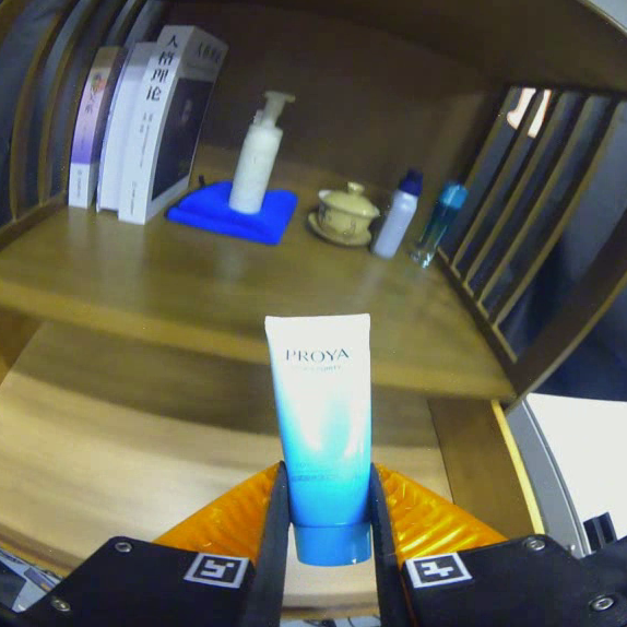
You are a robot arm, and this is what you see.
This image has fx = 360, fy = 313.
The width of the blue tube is 1.3 inches.
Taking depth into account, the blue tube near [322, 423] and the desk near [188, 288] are 8.6 inches apart.
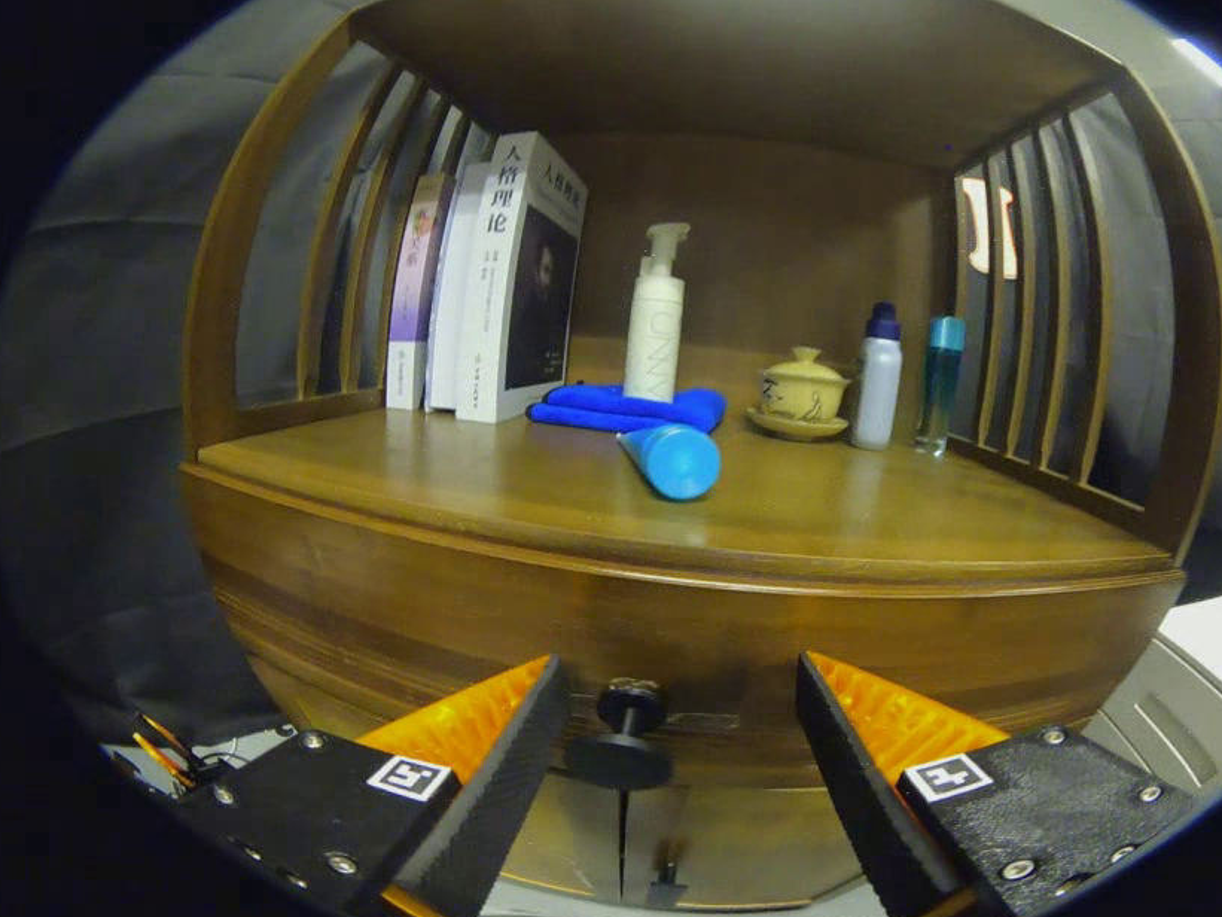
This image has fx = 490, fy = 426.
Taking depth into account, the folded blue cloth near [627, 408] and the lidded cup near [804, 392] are 5.4 inches apart.
